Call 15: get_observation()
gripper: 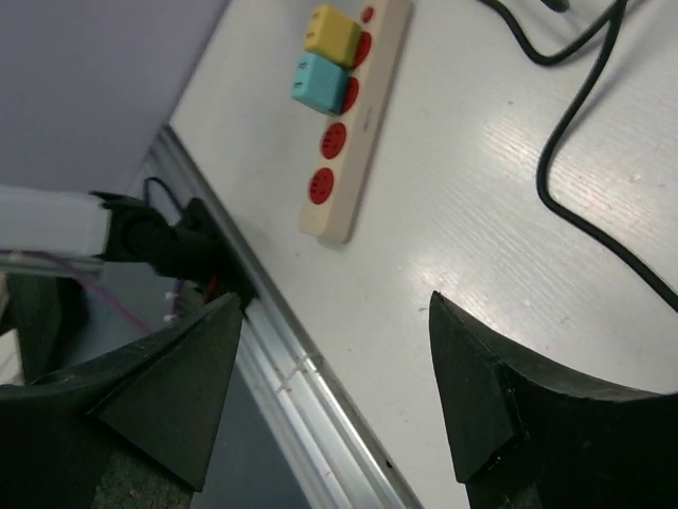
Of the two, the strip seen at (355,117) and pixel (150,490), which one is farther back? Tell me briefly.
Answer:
I think the strip seen at (355,117).
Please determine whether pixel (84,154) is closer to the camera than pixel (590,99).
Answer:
No
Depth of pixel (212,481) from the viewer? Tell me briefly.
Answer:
483 mm.
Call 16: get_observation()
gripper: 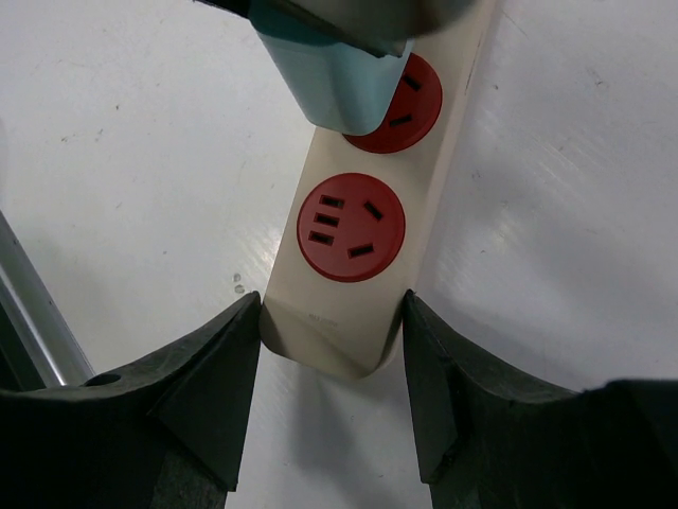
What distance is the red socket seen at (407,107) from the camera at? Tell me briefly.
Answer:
Roughly 134 mm from the viewpoint.
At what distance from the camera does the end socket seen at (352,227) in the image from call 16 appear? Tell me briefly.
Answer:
It's roughly 133 mm from the lens.
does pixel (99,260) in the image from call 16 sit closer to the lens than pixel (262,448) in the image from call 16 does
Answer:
No
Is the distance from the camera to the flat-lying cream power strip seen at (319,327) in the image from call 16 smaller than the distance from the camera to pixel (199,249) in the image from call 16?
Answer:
Yes
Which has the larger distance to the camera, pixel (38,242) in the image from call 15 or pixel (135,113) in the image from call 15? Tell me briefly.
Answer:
Probably pixel (135,113) in the image from call 15.
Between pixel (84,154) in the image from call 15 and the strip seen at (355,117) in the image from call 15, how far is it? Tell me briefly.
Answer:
Close to 512 mm.
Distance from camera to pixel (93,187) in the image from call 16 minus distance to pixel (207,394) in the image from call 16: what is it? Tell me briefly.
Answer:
Around 118 mm, I think.
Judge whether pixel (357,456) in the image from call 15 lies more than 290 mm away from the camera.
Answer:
Yes
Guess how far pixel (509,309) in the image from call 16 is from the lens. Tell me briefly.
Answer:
About 149 mm.
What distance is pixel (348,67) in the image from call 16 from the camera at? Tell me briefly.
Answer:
94 mm, roughly.
